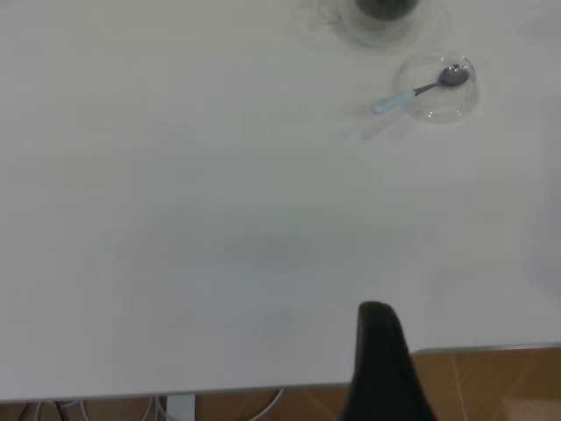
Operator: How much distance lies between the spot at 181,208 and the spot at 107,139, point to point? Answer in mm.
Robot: The distance is about 111 millimetres.
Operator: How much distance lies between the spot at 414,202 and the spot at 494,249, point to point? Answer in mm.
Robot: The distance is about 84 millimetres.
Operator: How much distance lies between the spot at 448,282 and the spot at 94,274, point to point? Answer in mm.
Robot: The distance is about 318 millimetres.
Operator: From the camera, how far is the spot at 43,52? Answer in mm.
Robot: Around 590 millimetres.
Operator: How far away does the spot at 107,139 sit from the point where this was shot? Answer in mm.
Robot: 545 millimetres from the camera.
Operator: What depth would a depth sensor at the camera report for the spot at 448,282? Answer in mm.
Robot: Roughly 486 millimetres from the viewpoint.
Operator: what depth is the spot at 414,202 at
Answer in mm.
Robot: I'd estimate 519 millimetres.
